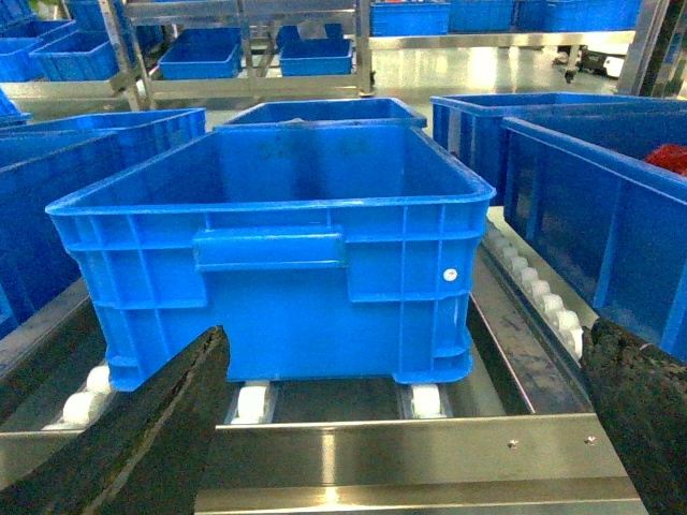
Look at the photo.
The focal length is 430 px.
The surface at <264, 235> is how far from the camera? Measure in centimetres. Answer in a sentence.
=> Measured from the camera, the surface at <264, 235> is 28.7 cm away.
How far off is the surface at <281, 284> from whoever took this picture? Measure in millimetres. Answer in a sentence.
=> Measured from the camera, the surface at <281, 284> is 317 mm away.
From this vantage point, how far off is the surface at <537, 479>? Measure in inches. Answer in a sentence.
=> From where the picture was taken, the surface at <537, 479> is about 12.9 in away.
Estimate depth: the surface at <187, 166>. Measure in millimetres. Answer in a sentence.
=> From where the picture was taken, the surface at <187, 166> is about 547 mm away.
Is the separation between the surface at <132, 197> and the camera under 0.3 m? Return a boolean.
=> False
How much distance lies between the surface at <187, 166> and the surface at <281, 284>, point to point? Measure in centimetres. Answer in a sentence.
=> The surface at <187, 166> and the surface at <281, 284> sit about 31.2 cm from each other.
